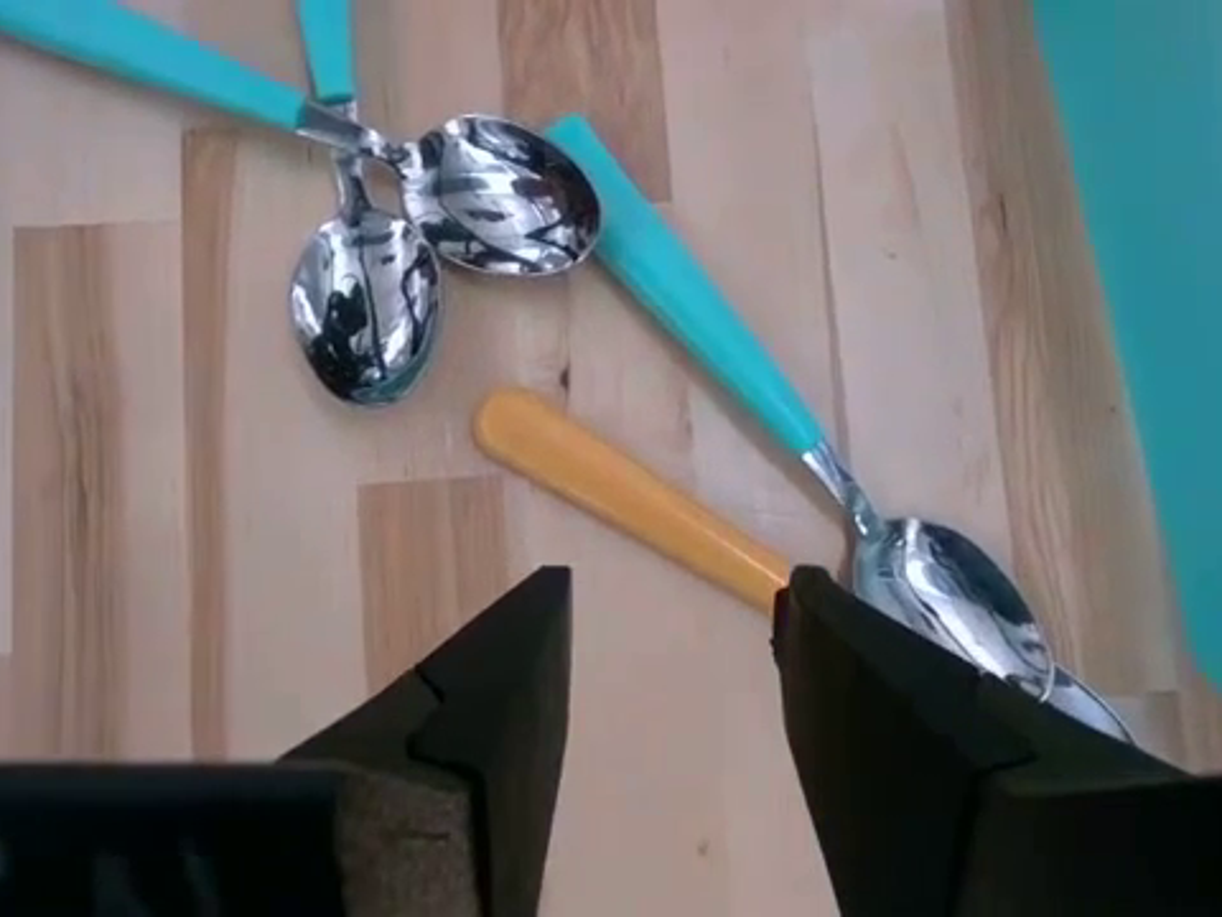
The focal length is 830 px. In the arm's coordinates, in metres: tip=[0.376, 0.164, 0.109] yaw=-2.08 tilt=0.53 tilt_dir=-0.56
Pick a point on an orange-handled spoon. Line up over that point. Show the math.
Orange-handled spoon: at (625, 510)
Going straight down, the gripper lands at: (624, 602)
Gap right in the picture ≈ -0.001 m
Gap up in the picture ≈ 0.024 m
Picture right, in the arm's axes = (cos(yaw), sin(yaw)) = (cos(-2.08), sin(-2.08)) = (-0.487, -0.873)
Picture up, in the arm's axes = (-sin(yaw), cos(yaw)) = (0.873, -0.487)
Move = gap right * picture right + gap up * picture up = -0.001 * (-0.487, -0.873) + 0.024 * (0.873, -0.487) = (0.021, -0.011) m
Target = tip + move = (0.376, 0.164) + (0.021, -0.011) = (0.397, 0.153) m
Length of the move = sqrt(0.021^2 + (-0.011)^2) = 0.024 m
Already lined up (within 0.02 m)? 0.024 >= 0.02, so no
